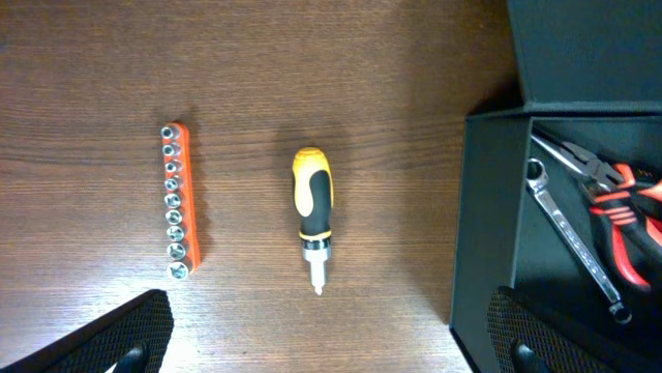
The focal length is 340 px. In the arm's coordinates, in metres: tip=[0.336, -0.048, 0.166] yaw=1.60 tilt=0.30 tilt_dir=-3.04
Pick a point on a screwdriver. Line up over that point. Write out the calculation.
Screwdriver: pixel (313, 182)
Going straight down, the gripper lands at: (336, 195)
Error right in the image: about -0.017 m
Error up in the image: about 0.014 m
Image right, in the arm's axes = (cos(yaw), sin(yaw)) = (cos(1.60), sin(1.60)) = (-0.029, 1.000)
Image up, in the arm's axes = (-sin(yaw), cos(yaw)) = (-1.000, -0.029)
Move = error right * image right + error up * image up = -0.017 * (-0.029, 1.000) + 0.014 * (-1.000, -0.029) = (-0.014, -0.017) m
New position = tip + move = (0.336, -0.048) + (-0.014, -0.017) = (0.322, -0.065) m
Length of the move = sqrt((-0.014)^2 + (-0.017)^2) = 0.022 m
Lined up before moving (within 0.02 m)? 0.022 >= 0.02, so no
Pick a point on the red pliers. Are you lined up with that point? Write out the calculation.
Red pliers: pixel (622, 188)
Going straight down, the gripper lands at: (336, 195)
Error right in the image: about 0.209 m
Error up in the image: about 0.012 m
Image right, in the arm's axes = (cos(yaw), sin(yaw)) = (cos(1.60), sin(1.60)) = (-0.029, 1.000)
Image up, in the arm's axes = (-sin(yaw), cos(yaw)) = (-1.000, -0.029)
Move = error right * image right + error up * image up = 0.209 * (-0.029, 1.000) + 0.012 * (-1.000, -0.029) = (-0.018, 0.209) m
New position = tip + move = (0.336, -0.048) + (-0.018, 0.209) = (0.318, 0.161) m
Length of the move = sqrt((-0.018)^2 + 0.209^2) = 0.210 m
Lined up (within 0.02 m)? 0.210 >= 0.02, so no
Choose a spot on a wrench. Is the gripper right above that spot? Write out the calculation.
Wrench: pixel (536, 174)
Going straight down, the gripper lands at: (336, 195)
Error right in the image: about 0.152 m
Error up in the image: about 0.021 m
Image right, in the arm's axes = (cos(yaw), sin(yaw)) = (cos(1.60), sin(1.60)) = (-0.029, 1.000)
Image up, in the arm's axes = (-sin(yaw), cos(yaw)) = (-1.000, -0.029)
Move = error right * image right + error up * image up = 0.152 * (-0.029, 1.000) + 0.021 * (-1.000, -0.029) = (-0.025, 0.151) m
New position = tip + move = (0.336, -0.048) + (-0.025, 0.151) = (0.311, 0.103) m
Length of the move = sqrt((-0.025)^2 + 0.151^2) = 0.153 m
Lined up (within 0.02 m)? 0.153 >= 0.02, so no
